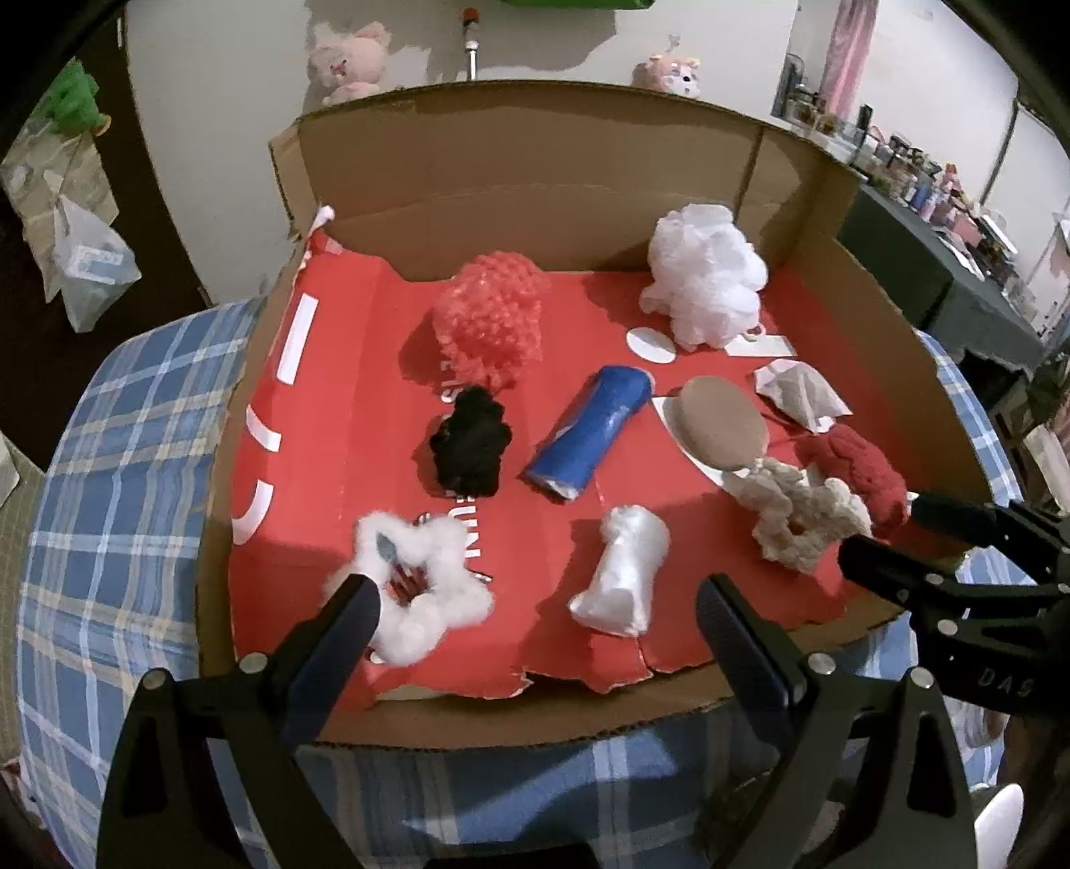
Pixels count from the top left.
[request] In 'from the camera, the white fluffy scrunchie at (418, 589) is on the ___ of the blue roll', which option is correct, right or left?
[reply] left
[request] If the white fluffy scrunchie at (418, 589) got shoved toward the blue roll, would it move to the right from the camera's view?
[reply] yes
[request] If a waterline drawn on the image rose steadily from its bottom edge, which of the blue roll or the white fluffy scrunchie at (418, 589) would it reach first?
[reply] the white fluffy scrunchie
